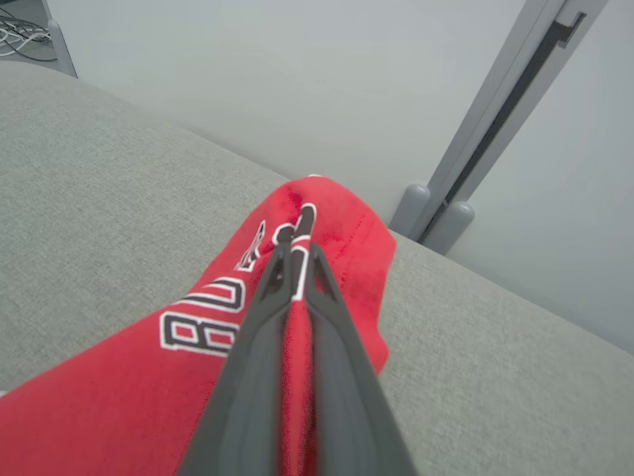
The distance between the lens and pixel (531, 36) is 339 millimeters.
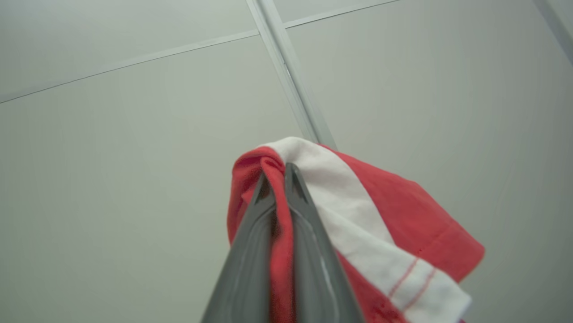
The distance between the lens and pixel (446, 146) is 574 millimeters.
